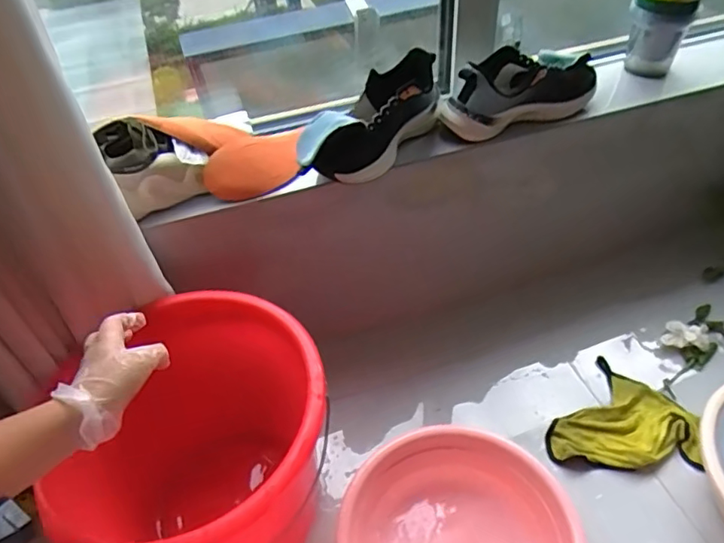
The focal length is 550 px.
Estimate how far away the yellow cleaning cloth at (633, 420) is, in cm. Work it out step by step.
Edge pixels: (545, 434), (698, 433)
Actual size across the line of sight ~ 25.6 cm
Size in the image = sqrt((698 - 545)**2 + (434 - 433)**2) = 153 px
Distance from the camera = focal length * actual size / size in the image = 550 * 25.6 / 153 = 92.0 cm
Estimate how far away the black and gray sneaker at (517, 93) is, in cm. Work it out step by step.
Edge pixels: (439, 114), (595, 71)
Actual size across the line of sight ~ 26.5 cm
Size in the image = sqrt((595 - 439)**2 + (114 - 71)**2) = 162 px
Distance from the camera = focal length * actual size / size in the image = 550 * 26.5 / 162 = 90.0 cm
